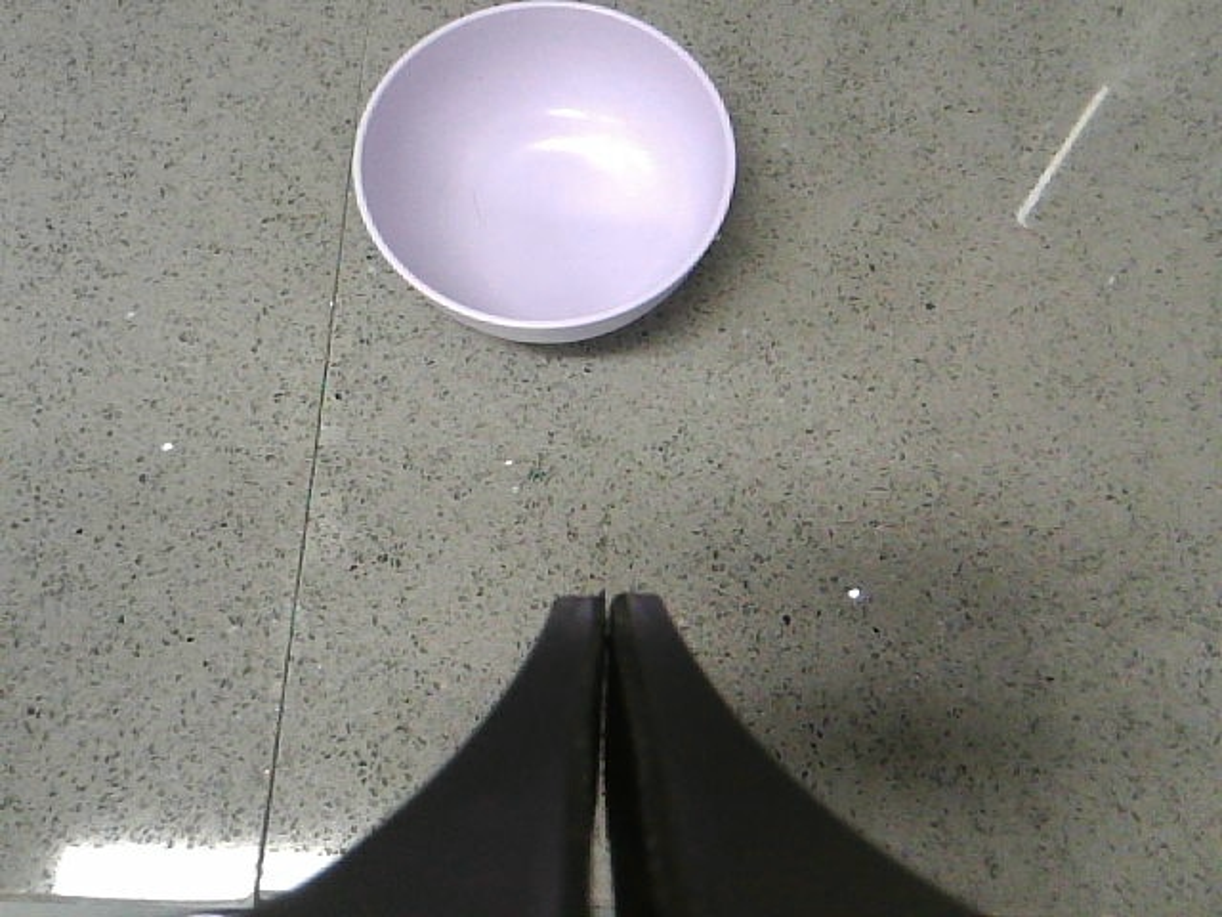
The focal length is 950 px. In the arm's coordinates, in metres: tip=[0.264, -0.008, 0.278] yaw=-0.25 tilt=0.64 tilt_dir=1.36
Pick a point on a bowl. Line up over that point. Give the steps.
Bowl: pixel (545, 170)
Spot straight below the gripper: (610, 682)
Gap right in the image ≈ -0.030 m
Gap up in the image ≈ 0.199 m
Image right, in the arm's axes = (cos(yaw), sin(yaw)) = (cos(-0.25), sin(-0.25)) = (0.969, -0.247)
Image up, in the arm's axes = (-sin(yaw), cos(yaw)) = (0.247, 0.969)
Move = gap right * image right + gap up * image up = -0.030 * (0.969, -0.247) + 0.199 * (0.247, 0.969) = (0.020, 0.200) m
Target = tip + move = (0.264, -0.008) + (0.020, 0.200) = (0.284, 0.192) m
Distance to move = sqrt(0.020^2 + 0.200^2) = 0.201 m
Lined up before the move (within 0.02 m)? 0.201 >= 0.02, so no
